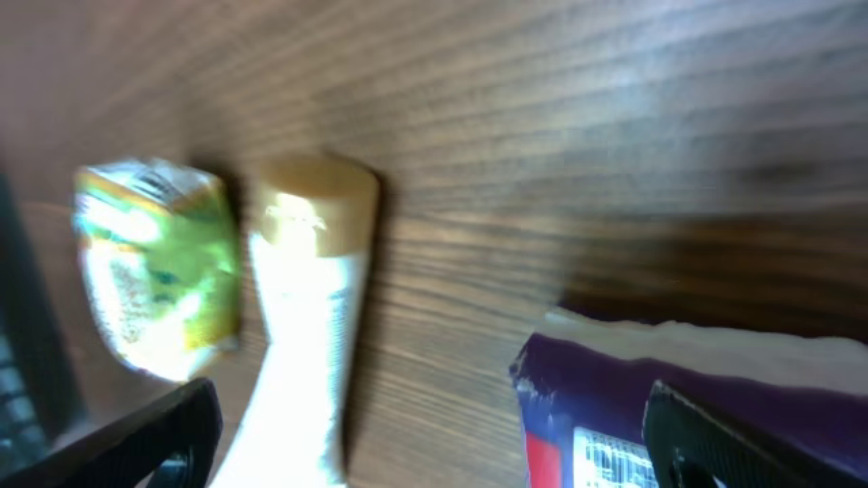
[request] How far left/right must the TCP travel to sit in line with the barcode near (610, 460)?
[reply] Maybe 4.6 cm right.
[request] How much do the fingers need to go left or right to get in line with the green packet near (152, 221)?
[reply] Should be 13.3 cm left.
[request] fingertips to the green packet near (152, 221), forward component along the gripper's pointing direction only?
[reply] Roughly 12.1 cm.
[request] Quick check: fingertips to the barcode near (610, 460), along the approach axis, how far?
[reply] Approx. 0.7 cm.
[request] In the tool frame, what's the up-or-down component of the offset to the barcode near (610, 460) from the tool axis?
[reply] Offset is 2.6 cm down.
